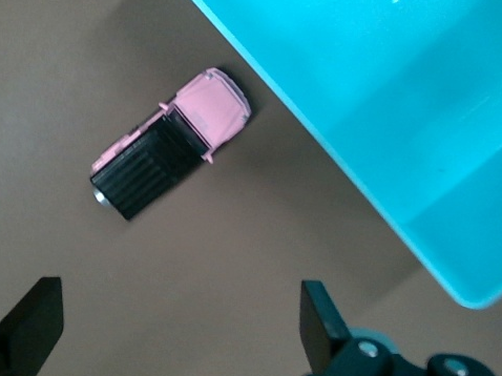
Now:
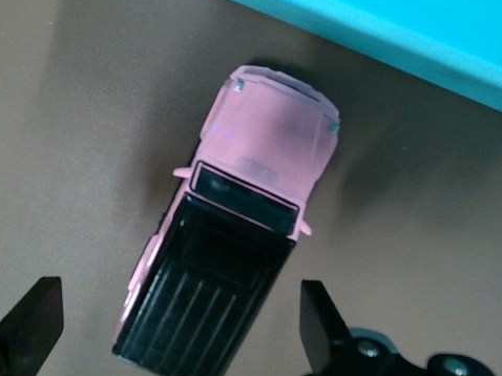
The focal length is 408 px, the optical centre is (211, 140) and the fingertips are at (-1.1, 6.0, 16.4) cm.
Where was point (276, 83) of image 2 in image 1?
[227, 84]
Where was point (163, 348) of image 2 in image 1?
[117, 186]
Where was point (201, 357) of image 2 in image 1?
[134, 198]
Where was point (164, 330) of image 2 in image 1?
[122, 177]
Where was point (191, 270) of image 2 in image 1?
[150, 152]
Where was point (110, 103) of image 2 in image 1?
[134, 54]
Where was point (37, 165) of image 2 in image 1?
[75, 67]
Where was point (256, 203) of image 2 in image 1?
[193, 135]
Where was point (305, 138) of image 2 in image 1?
[228, 116]
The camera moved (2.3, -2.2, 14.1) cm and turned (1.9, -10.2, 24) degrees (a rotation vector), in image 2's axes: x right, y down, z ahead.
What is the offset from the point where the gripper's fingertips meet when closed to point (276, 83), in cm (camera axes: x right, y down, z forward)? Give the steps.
In image 1: (227, 84)
Lens distortion: small
With the camera's turn undone = (227, 84) rotated by (-1.9, 10.2, -24) degrees = (277, 80)
Parallax in y = 80 - 83 = -3 px, too small to triangulate
Estimated depth: about 15.5 cm
Right of the camera = (x - centre x) * depth / focal length = (276 - 211) * 15.5 / 408 = 2.5 cm
Down from the camera = (y - centre y) * depth / focal length = (83 - 140) * 15.5 / 408 = -2.2 cm
Offset = (right, down, depth) - fingertips = (2.5, -2.2, 15.5) - (-1.1, 6.0, 16.4) = (3.6, -8.2, -0.9) cm
Between the fingers? no
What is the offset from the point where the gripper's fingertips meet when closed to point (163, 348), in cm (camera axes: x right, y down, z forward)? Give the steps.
In image 1: (117, 186)
Lens distortion: small
With the camera's turn undone = (117, 186) rotated by (-1.9, 10.2, -24) degrees = (218, 217)
Parallax in y = 217 - 348 = -131 px
Pixels from centre = 217 - 140 = 77 px
Depth = (focal length * move down - pixels from centre * move ahead) / parallax = (408 * (-2.2) - 77 * 14.1) / (-131) = (-897.6 - 1085.7) / (-131) = -1983.3 / (-131) = 15.1 cm
Right of the camera = (x - centre x) * depth / focal length = (163 - 211) * 15.1 / 408 = -1.8 cm
Down from the camera = (y - centre y) * depth / focal length = (348 - 140) * 15.1 / 408 = 7.7 cm
Offset = (right, down, depth) - fingertips = (-1.8, 7.7, 15.1) - (-1.1, 6.0, 16.4) = (-0.7, 1.7, -1.3) cm
Between the fingers? maybe
